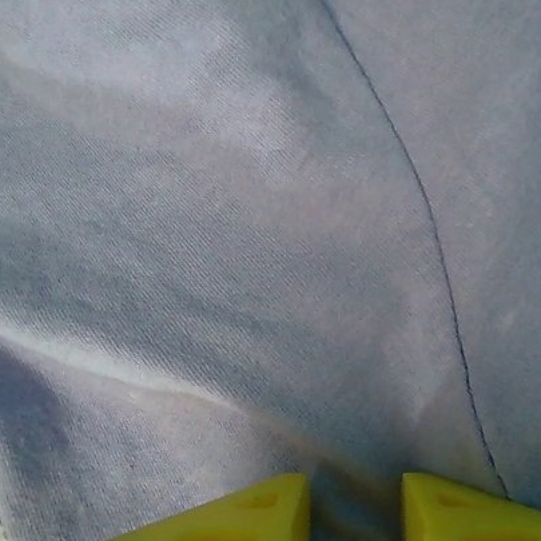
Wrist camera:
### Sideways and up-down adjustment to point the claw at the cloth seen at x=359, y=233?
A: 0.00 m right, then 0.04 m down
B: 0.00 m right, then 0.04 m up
B

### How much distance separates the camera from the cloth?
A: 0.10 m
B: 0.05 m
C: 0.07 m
A

